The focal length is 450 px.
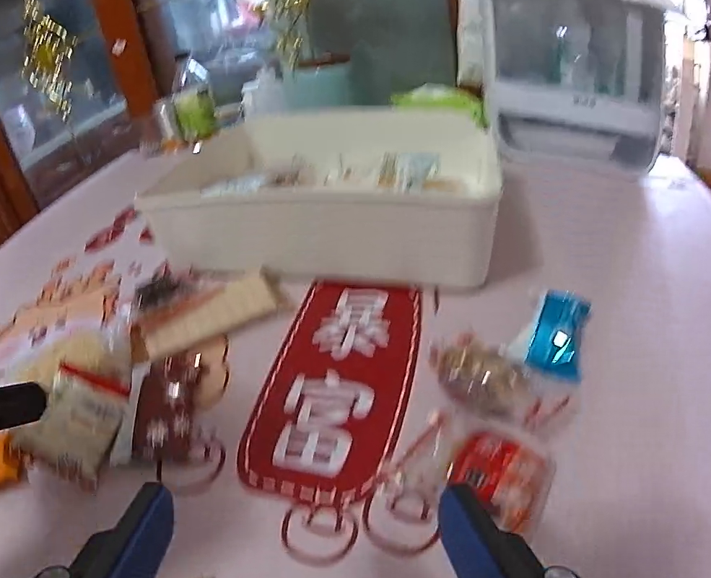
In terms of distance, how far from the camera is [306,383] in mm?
269

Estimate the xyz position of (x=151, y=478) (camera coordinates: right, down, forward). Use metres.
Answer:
(-0.117, 0.107, 0.217)

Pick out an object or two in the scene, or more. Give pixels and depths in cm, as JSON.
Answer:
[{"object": "red packet", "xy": [503, 473], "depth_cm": 17.5}, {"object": "tabletop", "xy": [665, 379], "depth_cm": 24.2}, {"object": "cream bin", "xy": [325, 228], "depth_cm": 31.8}]

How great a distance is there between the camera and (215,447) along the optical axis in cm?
23.4

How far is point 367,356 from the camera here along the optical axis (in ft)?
0.930

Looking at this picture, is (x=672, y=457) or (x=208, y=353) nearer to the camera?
(x=672, y=457)

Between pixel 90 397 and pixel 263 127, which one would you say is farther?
pixel 263 127

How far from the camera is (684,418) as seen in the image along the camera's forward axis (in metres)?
0.216

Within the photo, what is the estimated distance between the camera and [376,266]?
0.330 meters

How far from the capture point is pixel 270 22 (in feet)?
2.220

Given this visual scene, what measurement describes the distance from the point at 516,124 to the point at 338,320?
1.273 ft

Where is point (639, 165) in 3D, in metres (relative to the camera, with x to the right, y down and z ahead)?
(0.388, -0.186, 0.499)

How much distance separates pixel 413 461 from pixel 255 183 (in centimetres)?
29.1

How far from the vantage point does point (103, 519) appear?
0.195 metres

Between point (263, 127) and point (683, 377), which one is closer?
point (683, 377)

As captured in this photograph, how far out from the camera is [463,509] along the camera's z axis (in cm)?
9.4

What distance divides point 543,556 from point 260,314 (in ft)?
0.800

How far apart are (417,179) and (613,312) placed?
20.0cm
